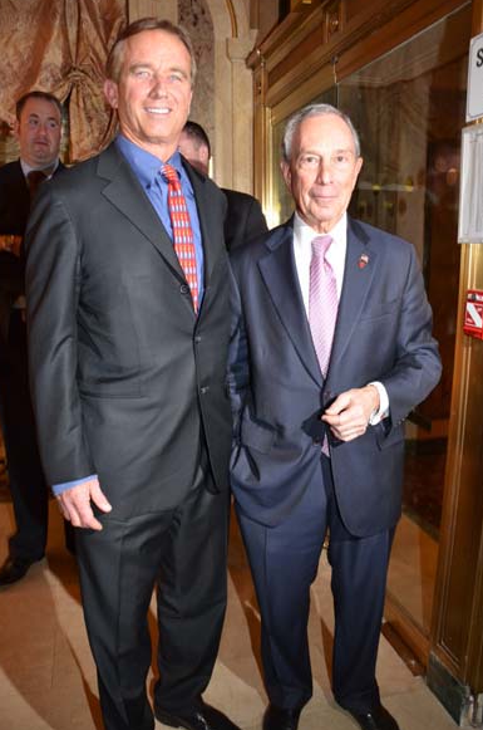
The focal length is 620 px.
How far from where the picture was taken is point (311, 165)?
61.7 inches

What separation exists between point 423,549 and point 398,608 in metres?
0.53

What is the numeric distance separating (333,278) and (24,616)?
76.7 inches

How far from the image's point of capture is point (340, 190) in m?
1.57

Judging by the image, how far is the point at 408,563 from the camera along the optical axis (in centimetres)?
287

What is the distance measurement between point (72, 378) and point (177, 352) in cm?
26

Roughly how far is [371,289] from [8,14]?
3571mm

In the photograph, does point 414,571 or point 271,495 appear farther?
point 414,571

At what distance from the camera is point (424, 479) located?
11.6 ft

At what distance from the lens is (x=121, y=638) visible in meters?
1.68

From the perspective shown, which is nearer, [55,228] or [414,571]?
[55,228]

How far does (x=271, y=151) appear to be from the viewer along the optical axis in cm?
425

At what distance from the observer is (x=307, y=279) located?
66.2 inches

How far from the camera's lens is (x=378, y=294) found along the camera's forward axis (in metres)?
1.63

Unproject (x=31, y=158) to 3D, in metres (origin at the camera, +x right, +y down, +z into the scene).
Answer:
(-0.95, -0.93, 2.78)

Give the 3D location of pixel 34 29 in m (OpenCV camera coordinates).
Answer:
(-1.34, -2.17, 3.99)

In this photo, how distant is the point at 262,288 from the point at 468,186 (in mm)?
684

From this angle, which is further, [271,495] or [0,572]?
[0,572]

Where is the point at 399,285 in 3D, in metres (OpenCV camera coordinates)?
(0.42, -0.21, 1.65)

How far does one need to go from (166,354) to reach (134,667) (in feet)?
2.95

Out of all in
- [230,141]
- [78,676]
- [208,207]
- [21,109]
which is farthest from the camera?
[230,141]

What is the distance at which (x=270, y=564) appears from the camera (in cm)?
180

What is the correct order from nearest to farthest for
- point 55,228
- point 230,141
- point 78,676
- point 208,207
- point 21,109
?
point 55,228, point 208,207, point 78,676, point 21,109, point 230,141
